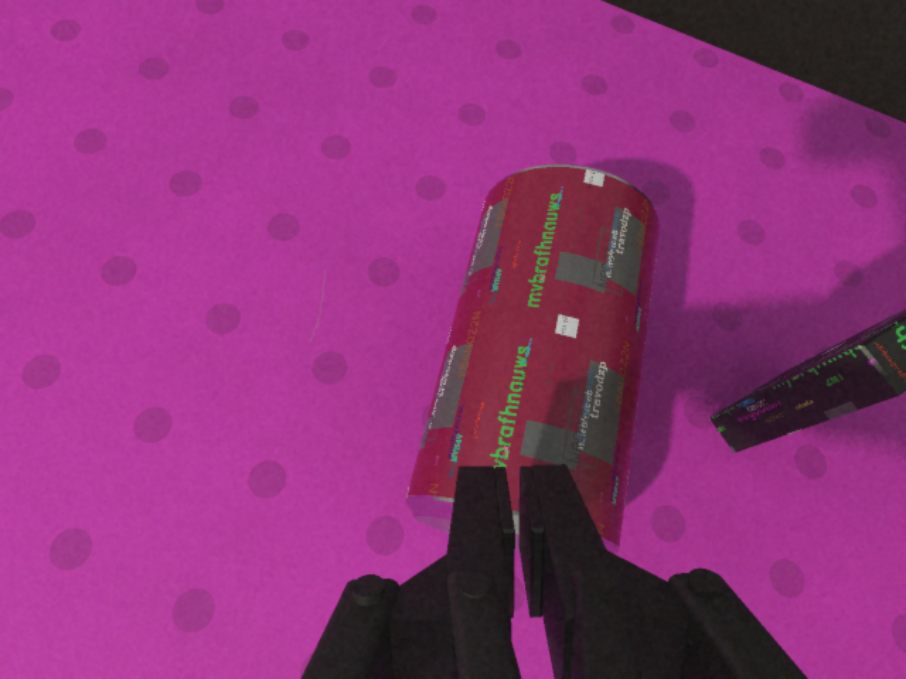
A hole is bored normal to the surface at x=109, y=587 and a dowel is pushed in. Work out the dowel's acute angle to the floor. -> about 90°
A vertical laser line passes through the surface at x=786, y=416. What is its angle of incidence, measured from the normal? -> about 90°
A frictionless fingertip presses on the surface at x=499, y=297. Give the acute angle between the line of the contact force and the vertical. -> about 40°
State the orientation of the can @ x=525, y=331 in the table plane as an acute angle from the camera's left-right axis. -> about 76°
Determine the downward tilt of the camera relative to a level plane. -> about 68°
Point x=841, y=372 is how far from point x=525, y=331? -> about 9.1 centimetres
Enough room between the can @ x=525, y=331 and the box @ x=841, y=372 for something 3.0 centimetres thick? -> yes
